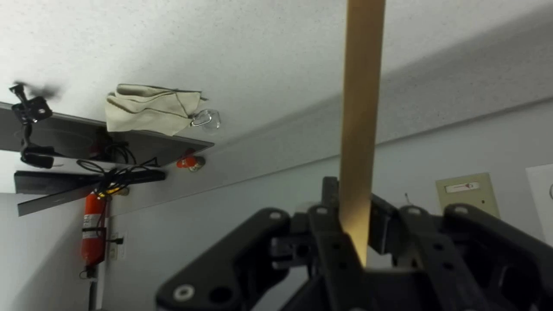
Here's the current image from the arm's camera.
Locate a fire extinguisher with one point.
(92,249)
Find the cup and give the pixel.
I can't see the cup here.
